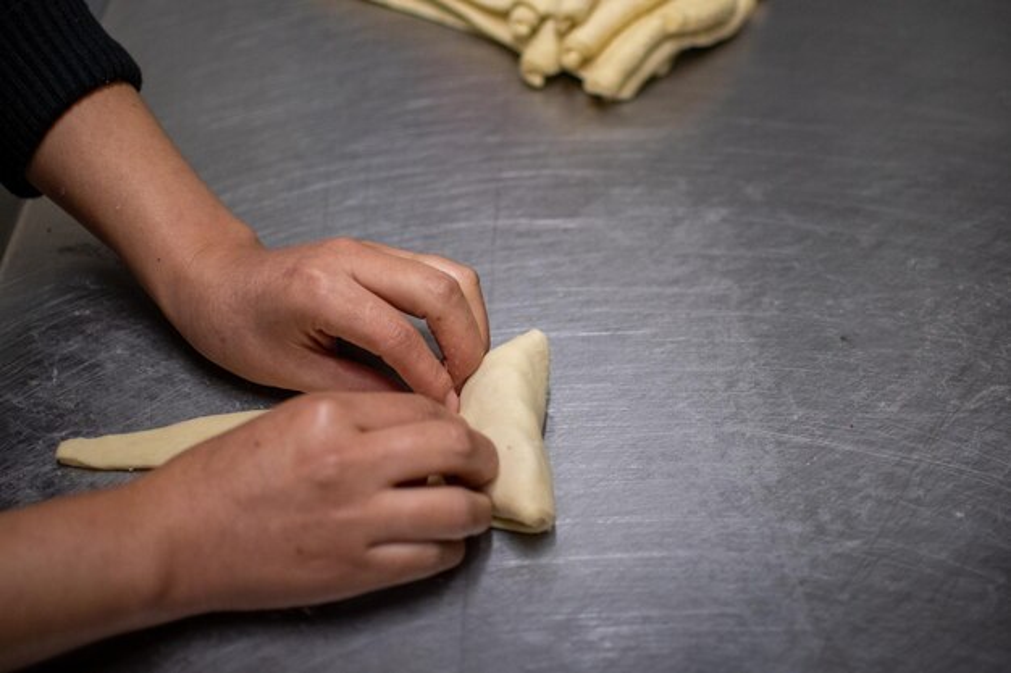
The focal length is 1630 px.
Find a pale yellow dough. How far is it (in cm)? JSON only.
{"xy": [483, 407], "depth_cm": 71.7}
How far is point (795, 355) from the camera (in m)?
0.773
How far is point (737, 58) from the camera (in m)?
0.933
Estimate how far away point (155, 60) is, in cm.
94.8
